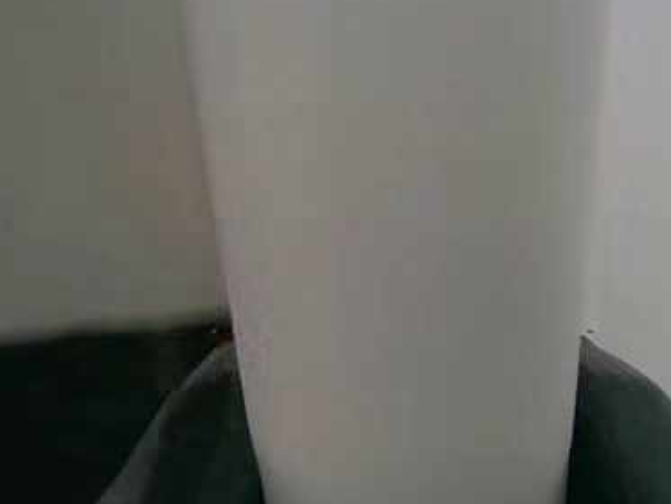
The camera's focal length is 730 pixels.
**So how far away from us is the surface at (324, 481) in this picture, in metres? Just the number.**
0.063

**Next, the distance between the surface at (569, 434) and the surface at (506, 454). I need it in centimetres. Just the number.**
0.8

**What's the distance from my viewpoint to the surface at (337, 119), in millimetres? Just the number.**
57

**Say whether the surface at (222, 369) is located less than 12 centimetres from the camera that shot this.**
yes

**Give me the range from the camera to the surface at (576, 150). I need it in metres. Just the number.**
0.061

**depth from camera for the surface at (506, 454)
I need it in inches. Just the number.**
2.4

